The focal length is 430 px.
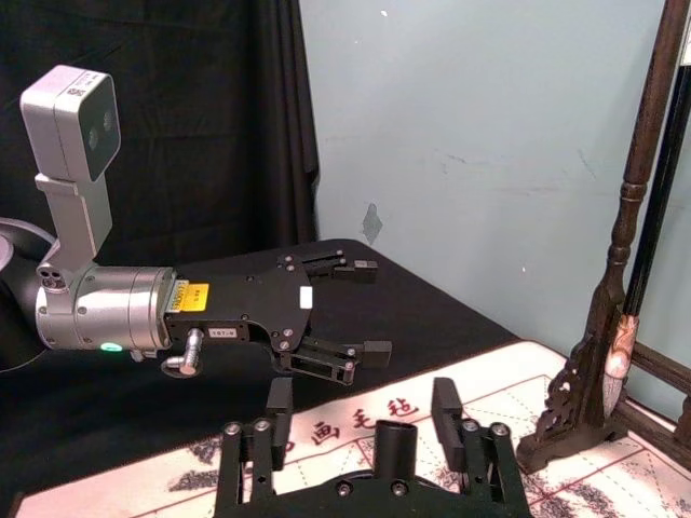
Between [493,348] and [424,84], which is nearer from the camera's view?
[493,348]

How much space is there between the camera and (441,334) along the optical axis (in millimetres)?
495

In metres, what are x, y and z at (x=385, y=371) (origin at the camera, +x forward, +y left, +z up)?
(0.429, -0.044, -0.114)

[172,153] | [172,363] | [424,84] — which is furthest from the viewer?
[172,153]

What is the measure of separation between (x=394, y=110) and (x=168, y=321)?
0.488 metres

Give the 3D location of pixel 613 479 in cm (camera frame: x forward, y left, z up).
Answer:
(30.1, -19.3, -15.8)

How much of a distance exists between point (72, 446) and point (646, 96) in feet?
1.549

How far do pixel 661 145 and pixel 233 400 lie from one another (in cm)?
37.3

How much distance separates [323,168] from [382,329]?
1.626 ft

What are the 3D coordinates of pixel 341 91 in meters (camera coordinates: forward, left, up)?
(0.770, 0.002, 0.305)

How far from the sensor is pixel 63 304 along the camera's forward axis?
26.2 centimetres

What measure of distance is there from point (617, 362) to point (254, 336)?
233 mm

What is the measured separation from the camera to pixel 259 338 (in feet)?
0.951

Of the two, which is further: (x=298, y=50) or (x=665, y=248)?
(x=298, y=50)

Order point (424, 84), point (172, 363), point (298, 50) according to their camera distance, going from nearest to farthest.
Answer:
point (172, 363)
point (424, 84)
point (298, 50)

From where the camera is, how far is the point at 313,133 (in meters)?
0.903

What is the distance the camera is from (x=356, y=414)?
14.73 inches

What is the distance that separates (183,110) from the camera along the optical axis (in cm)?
79.4

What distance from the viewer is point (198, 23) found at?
776 mm

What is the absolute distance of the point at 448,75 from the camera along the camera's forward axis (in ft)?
1.720

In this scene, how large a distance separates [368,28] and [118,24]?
0.420m

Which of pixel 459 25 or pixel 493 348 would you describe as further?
pixel 459 25

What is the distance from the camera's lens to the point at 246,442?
0.135 m
